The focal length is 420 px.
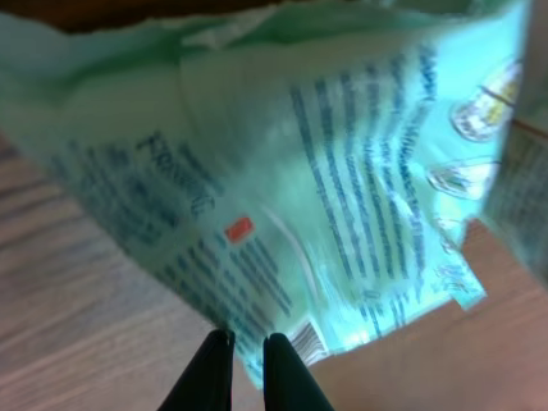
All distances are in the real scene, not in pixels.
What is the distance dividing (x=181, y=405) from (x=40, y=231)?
0.180 feet

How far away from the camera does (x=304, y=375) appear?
0.235 ft

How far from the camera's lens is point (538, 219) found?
76mm

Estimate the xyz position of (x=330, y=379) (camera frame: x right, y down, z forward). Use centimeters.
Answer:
(2.4, 7.5, 18.1)

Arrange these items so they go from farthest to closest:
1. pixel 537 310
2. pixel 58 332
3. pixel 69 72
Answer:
pixel 537 310, pixel 58 332, pixel 69 72

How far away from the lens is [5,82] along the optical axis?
0.063m

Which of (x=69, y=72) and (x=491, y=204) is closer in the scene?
(x=69, y=72)

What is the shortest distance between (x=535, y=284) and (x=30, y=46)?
0.197 meters

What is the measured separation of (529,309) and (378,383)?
7.5cm

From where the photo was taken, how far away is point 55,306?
0.353 feet

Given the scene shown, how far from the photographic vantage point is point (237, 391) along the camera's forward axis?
16.6 cm

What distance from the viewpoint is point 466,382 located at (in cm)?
23.0

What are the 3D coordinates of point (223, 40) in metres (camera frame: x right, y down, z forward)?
(-0.008, -0.027, 0.068)

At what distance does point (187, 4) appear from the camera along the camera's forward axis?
71 millimetres

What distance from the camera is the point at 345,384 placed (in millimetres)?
189

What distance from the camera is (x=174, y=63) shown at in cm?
6.7

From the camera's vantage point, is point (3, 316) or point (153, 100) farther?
point (3, 316)

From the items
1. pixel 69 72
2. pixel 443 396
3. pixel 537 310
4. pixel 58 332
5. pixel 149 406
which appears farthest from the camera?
pixel 443 396

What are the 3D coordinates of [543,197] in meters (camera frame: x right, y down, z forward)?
(0.046, -0.001, 0.073)

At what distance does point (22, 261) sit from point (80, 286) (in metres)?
0.016

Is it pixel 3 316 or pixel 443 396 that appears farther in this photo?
pixel 443 396

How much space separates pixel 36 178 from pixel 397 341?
0.149 metres

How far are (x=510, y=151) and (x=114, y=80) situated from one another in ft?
0.233
